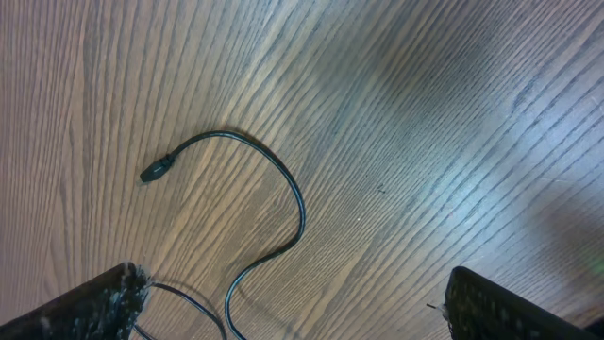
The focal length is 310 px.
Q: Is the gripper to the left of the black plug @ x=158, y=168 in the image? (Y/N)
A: N
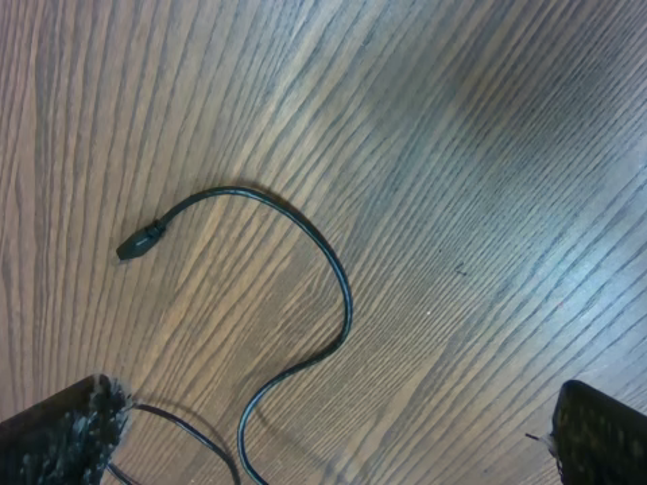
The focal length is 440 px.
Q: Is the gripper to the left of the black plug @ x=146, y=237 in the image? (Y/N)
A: N
